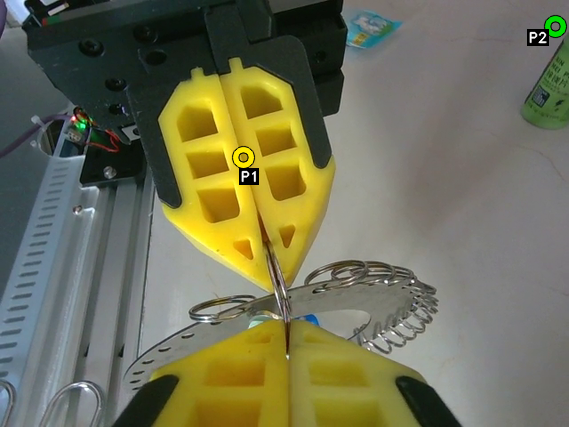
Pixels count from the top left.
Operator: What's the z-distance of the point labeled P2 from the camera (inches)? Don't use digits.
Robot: Nineteen inches
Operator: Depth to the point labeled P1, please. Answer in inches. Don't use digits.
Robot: Four inches
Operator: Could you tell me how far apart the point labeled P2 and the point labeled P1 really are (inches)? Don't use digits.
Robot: Twenty-four inches
